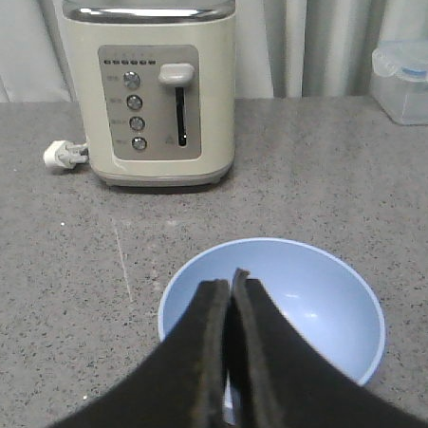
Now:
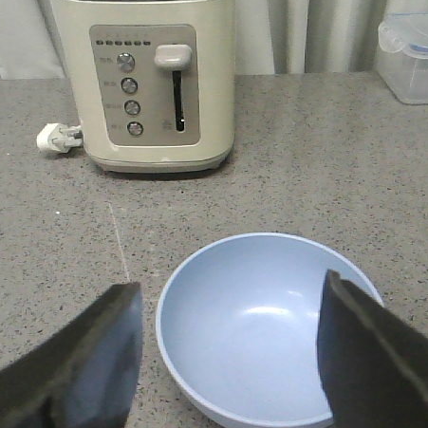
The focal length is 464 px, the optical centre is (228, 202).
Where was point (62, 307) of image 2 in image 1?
[65, 312]
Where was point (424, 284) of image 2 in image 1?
[420, 290]
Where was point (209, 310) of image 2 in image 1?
hidden
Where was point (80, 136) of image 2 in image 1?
[85, 152]
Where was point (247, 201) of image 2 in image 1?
[246, 214]
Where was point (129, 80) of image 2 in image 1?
[134, 97]
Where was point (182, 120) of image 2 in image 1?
[185, 136]
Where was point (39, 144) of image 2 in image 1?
[46, 160]
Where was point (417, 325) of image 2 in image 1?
[413, 329]
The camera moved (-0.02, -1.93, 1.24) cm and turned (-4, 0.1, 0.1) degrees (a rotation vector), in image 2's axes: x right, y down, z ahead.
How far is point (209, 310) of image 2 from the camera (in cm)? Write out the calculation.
In image 1: hidden, so can't triangulate
Depth ≈ 31.6 cm
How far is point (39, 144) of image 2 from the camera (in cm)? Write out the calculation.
In image 1: (46, 160)
Lens distortion: small
Without the rotation = (46, 160) rotated by (4, -0.1, -0.1) degrees = (43, 127)
Disparity in y = 127 - 144 = -17 px
Pixels from centre = 127 - 202 = -75 px
Depth = (focal length · move down - pixels from centre · move ahead) / disparity = (464 · (-1.93) - (-75) · 1.24) / (-17) = (-895.52 - (-93)) / (-17) = -802.52 / (-17) = 47.2 cm
